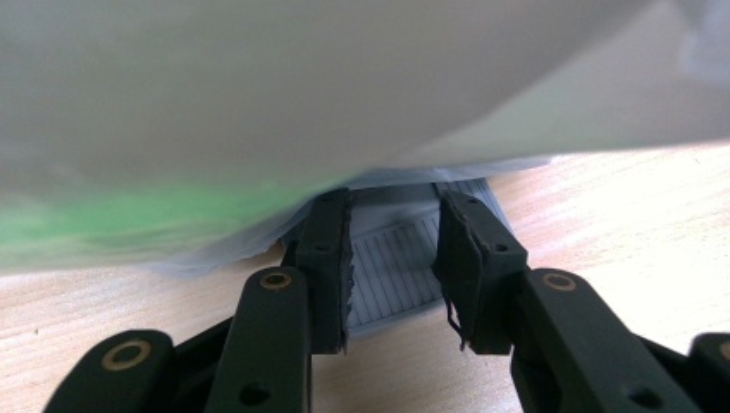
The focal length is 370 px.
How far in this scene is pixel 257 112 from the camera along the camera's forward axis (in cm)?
10.3

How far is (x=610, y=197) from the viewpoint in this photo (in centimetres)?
13.8

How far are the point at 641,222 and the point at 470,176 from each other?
0.218ft

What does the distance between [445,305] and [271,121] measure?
0.069 metres

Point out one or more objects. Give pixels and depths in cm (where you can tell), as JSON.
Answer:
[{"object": "overhanging liner", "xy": [259, 104]}, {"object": "grey ribbed pedal", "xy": [391, 265], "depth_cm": 10.6}]

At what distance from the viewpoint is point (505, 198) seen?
124 millimetres

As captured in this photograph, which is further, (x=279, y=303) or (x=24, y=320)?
(x=24, y=320)

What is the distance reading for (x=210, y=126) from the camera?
0.103 m

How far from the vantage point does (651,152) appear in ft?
0.488

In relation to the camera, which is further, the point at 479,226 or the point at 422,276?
the point at 422,276

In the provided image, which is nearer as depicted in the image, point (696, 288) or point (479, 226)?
point (479, 226)

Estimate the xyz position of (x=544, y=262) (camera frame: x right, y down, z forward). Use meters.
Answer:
(0.058, 0.018, 0.119)

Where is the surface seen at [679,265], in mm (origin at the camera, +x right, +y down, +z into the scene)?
(108, 21, 127)

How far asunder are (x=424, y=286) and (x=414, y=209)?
26 millimetres

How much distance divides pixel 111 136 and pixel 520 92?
0.374 feet

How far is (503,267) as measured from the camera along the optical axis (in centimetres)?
7.2

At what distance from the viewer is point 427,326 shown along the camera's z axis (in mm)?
99

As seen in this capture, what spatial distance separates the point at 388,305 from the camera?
10.0 centimetres
